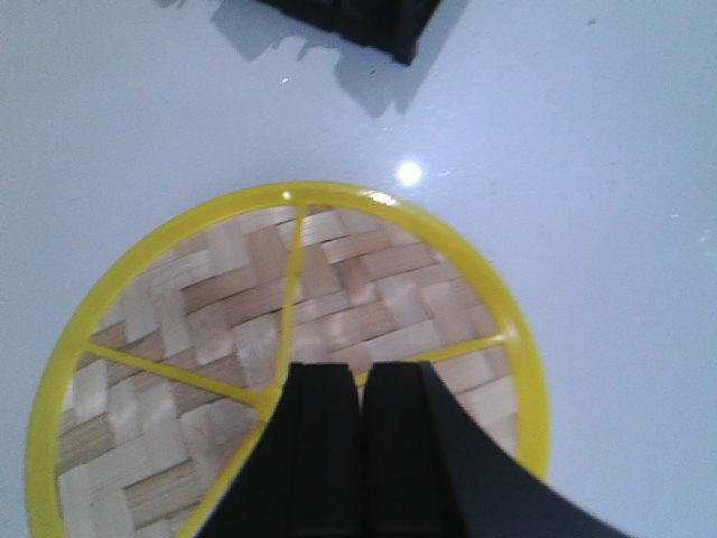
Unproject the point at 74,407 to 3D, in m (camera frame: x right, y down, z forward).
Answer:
(-0.115, 0.062, 0.228)

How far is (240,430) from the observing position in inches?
8.27

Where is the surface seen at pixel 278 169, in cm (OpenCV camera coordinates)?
(-5.9, -6.6, 42.6)

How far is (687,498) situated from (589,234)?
6.91 inches

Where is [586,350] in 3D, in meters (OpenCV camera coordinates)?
(0.154, 0.063, 0.369)

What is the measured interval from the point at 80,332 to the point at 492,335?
0.178 meters

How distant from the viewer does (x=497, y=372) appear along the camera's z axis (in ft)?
0.752

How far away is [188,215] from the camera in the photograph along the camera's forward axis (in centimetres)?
26.4

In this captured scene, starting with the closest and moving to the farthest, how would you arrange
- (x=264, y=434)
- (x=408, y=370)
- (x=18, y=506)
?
(x=264, y=434) → (x=408, y=370) → (x=18, y=506)

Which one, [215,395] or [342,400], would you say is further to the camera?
[215,395]

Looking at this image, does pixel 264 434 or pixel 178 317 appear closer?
pixel 264 434

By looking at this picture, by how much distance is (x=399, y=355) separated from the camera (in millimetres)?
223

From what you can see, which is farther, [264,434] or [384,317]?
[384,317]

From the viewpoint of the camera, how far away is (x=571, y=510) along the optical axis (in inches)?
2.69

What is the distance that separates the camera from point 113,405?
0.223 meters

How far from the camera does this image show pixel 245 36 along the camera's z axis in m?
0.464

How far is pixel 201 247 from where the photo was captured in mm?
251

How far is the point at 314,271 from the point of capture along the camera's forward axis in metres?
0.238

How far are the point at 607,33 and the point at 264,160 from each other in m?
0.290

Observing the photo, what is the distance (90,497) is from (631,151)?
15.78 inches

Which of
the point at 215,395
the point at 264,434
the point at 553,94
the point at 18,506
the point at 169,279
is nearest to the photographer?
the point at 264,434

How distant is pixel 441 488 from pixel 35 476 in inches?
8.20

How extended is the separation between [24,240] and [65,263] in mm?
40
